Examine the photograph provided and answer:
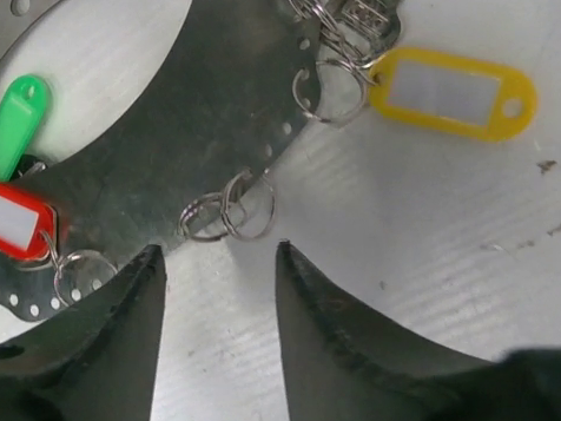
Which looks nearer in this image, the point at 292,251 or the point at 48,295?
the point at 292,251

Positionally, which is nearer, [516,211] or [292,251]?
[292,251]

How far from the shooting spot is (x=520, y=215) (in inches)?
6.31

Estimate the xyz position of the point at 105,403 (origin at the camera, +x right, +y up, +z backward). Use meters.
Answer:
(-0.025, -0.028, -0.072)

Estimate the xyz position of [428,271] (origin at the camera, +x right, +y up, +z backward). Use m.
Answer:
(0.046, -0.019, -0.168)

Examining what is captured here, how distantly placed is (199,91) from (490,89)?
0.09 m

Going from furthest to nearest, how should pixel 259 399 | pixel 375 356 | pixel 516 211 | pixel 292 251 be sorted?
pixel 259 399 > pixel 516 211 > pixel 292 251 > pixel 375 356

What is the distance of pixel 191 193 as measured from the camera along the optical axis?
177 millimetres

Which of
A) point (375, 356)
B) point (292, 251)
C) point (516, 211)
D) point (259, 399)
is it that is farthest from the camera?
point (259, 399)

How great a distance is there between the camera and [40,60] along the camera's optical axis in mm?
184

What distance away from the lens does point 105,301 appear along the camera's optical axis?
0.10 meters

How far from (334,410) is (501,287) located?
0.363 ft

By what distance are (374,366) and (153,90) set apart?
0.14 m

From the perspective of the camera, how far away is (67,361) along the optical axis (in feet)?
0.21

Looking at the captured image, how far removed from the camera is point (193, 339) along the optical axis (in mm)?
187

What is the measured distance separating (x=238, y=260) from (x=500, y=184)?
86 mm

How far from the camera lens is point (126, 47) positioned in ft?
0.58

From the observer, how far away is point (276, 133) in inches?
6.63

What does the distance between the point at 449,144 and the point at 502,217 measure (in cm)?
2.7

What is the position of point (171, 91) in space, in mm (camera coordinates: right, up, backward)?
(-38, 41, -173)

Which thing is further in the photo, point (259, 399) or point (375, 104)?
point (259, 399)

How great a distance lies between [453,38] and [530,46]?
21 millimetres

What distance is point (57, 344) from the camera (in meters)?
0.07
